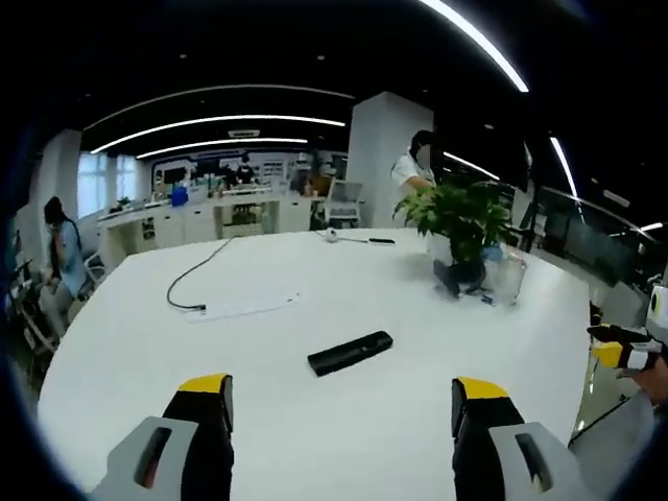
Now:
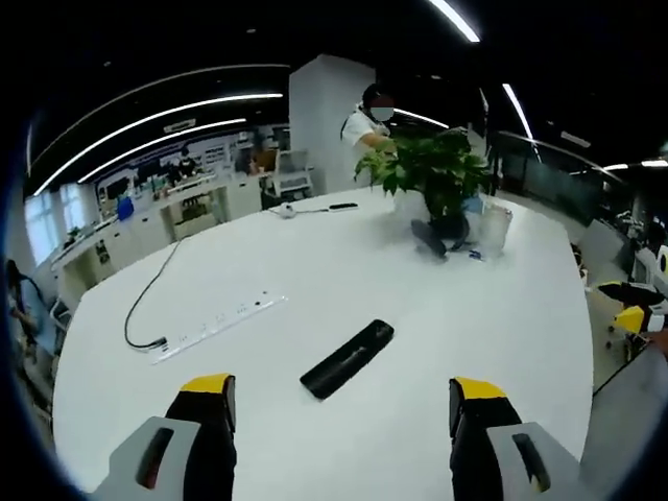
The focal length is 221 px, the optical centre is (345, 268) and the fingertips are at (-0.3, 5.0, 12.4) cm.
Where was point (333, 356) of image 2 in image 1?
[340, 347]
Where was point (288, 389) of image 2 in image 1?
[294, 366]
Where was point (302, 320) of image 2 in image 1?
[321, 319]
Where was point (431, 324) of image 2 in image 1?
[428, 345]
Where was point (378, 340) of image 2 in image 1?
[378, 346]
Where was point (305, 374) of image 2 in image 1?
[313, 354]
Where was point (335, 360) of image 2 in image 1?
[341, 350]
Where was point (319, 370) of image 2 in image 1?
[325, 354]
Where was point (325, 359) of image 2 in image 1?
[332, 349]
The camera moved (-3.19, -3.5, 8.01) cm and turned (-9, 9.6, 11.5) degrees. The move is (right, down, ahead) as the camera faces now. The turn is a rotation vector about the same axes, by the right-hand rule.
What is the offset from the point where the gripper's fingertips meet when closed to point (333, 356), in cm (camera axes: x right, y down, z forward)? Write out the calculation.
Match in image 1: (340, 347)
Lens distortion: small
With the camera's turn undone = (340, 347) rotated by (9, -9.6, -11.5) degrees = (316, 314)
Disparity in y = 314 - 356 = -42 px
Pixels from centre = 314 - 268 = 46 px
Depth = (focal length * move down - pixels from centre * move ahead) / disparity = (221 * (-3.5) - 46 * 8.01) / (-42) = (-773.5 - 368.46) / (-42) = -1141.96 / (-42) = 27.2 cm
Right of the camera ~ -1.6 cm
Down from the camera ~ 11.5 cm
Offset = (right, down, depth) - fingertips = (-1.6, 11.5, 27.2) - (-0.3, 5.0, 12.4) = (-1.3, 6.5, 14.8) cm
Between the fingers? no
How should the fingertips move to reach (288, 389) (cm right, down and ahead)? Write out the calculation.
Match in image 1: (294, 366)
Lens distortion: too large to triangulate
Depth by eye ~ 24.0 cm
Right of the camera ~ -7.1 cm
Down from the camera ~ 15.2 cm
Offset = (right, down, depth) - fingertips = (-7.1, 15.2, 24.0) - (-0.3, 5.0, 12.4) = (-6.8, 10.2, 11.6) cm
Between the fingers? no
